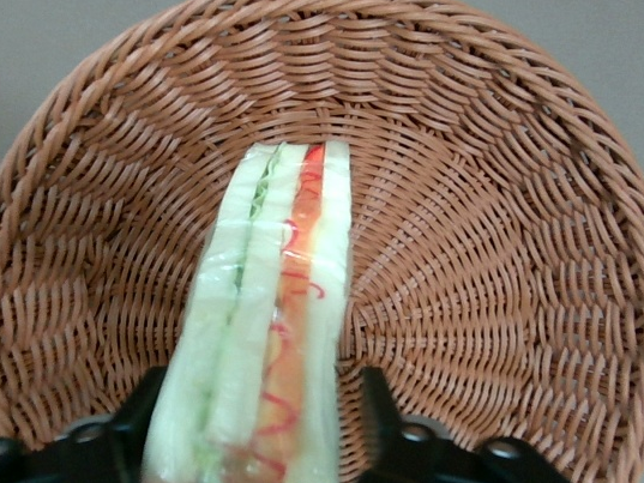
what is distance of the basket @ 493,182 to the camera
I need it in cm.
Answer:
23.2
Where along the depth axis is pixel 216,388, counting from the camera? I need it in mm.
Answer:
122
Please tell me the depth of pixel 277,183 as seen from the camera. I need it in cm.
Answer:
18.8
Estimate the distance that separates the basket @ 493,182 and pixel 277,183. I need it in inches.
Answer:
4.4
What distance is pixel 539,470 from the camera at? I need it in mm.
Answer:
100
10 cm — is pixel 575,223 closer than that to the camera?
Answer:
nope
